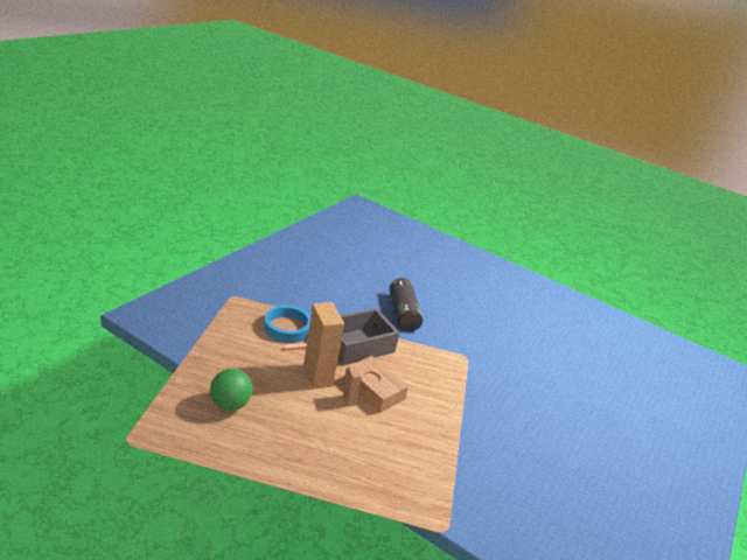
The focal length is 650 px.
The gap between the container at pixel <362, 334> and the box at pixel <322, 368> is 1.3 inches.
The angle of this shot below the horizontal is 31°.
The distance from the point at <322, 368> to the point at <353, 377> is 2.6 inches.
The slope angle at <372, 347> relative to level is 90°.
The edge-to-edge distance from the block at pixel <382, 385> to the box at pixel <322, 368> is 1.0 inches.
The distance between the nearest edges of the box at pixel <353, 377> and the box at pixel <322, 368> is 1.0 inches.
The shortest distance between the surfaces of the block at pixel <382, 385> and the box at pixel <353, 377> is 0.4 inches.
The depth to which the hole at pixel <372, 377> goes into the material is 0.2 inches.
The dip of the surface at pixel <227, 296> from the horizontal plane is 1°.
